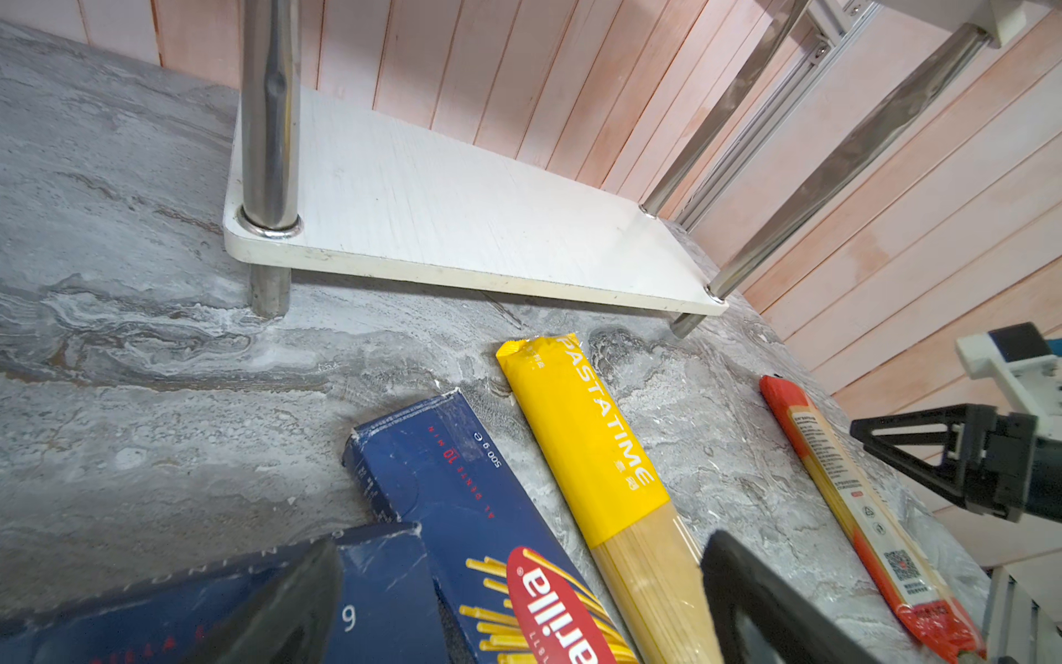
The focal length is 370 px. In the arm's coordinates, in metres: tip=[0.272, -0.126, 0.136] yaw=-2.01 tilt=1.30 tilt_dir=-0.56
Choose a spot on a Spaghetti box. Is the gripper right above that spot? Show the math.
Spaghetti box: pixel (141, 623)
Spot straight below the gripper: (445, 618)
Gap right in the image ≈ -0.084 m
Gap up in the image ≈ -0.010 m
Image right, in the arm's axes = (cos(yaw), sin(yaw)) = (cos(-2.01), sin(-2.01)) = (-0.425, -0.905)
Image up, in the arm's axes = (-sin(yaw), cos(yaw)) = (0.905, -0.425)
Move = gap right × image right + gap up × image up = -0.084 × (-0.425, -0.905) + (-0.010) × (0.905, -0.425) = (0.027, 0.080) m
Target = tip + move = (0.272, -0.126) + (0.027, 0.080) = (0.299, -0.046) m
Length of the move = √(0.027² + 0.080²) = 0.084 m
Lined up (within 0.02 m)? 0.084 ≥ 0.02, so no
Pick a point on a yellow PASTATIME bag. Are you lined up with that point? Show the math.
Yellow PASTATIME bag: pixel (603, 468)
Spot straight below the gripper: (445, 618)
Gap right in the image ≈ 0.112 m
Gap up in the image ≈ 0.099 m
Image right, in the arm's axes = (cos(yaw), sin(yaw)) = (cos(-2.01), sin(-2.01)) = (-0.425, -0.905)
Image up, in the arm's axes = (-sin(yaw), cos(yaw)) = (0.905, -0.425)
Move = gap right × image right + gap up × image up = 0.112 × (-0.425, -0.905) + 0.099 × (0.905, -0.425) = (0.042, -0.143) m
Target = tip + move = (0.272, -0.126) + (0.042, -0.143) = (0.314, -0.269) m
Length of the move = √(0.042² + (-0.143)²) = 0.149 m
Lined up (within 0.02 m)? 0.149 ≥ 0.02, so no
